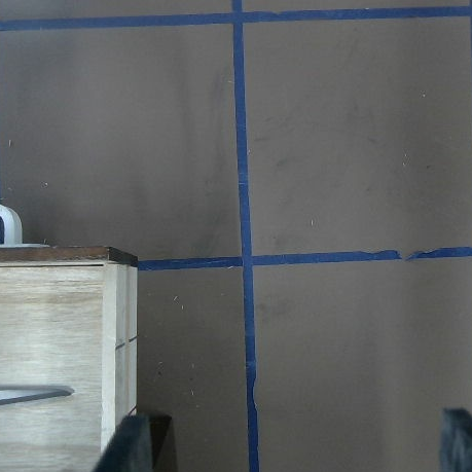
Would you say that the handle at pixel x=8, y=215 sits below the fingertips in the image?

no

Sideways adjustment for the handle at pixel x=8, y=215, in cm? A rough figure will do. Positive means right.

-19

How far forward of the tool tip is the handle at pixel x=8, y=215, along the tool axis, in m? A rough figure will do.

0.18

